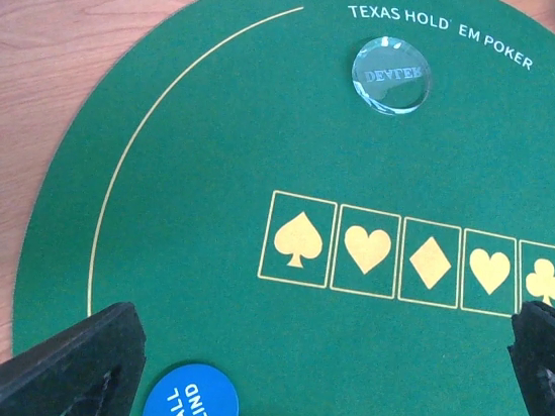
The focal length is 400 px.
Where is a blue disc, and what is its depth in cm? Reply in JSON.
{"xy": [194, 394], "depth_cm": 21.0}
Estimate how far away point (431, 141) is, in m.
0.291
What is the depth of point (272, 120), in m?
0.268
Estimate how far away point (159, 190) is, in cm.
23.9
